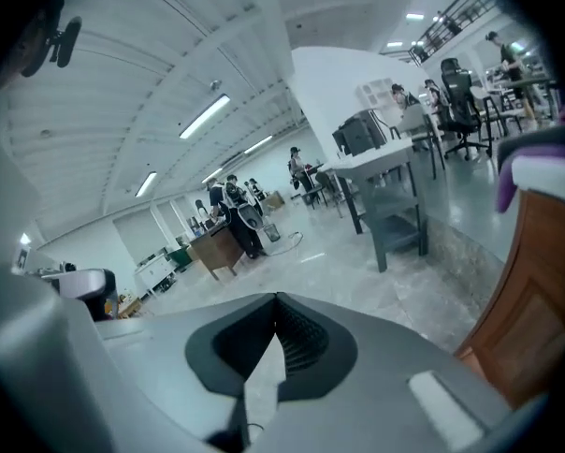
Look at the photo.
Given 2 m, is pixel x=368, y=307 nearer the camera than that? Answer: Yes.
Given 1.9 m, is pixel x=285, y=279 nearer the camera than that? Answer: Yes.
Given 7.3 m, is pixel x=261, y=152 nearer the camera than that? Answer: Yes.
Given 4.4 m, is pixel x=195, y=123 nearer the camera than that? Answer: Yes.
Given 1.7 m, is pixel x=327, y=287 nearer the camera than that? Answer: Yes.
Given 2.3 m, is pixel x=361, y=223 nearer the camera than that? Answer: Yes.
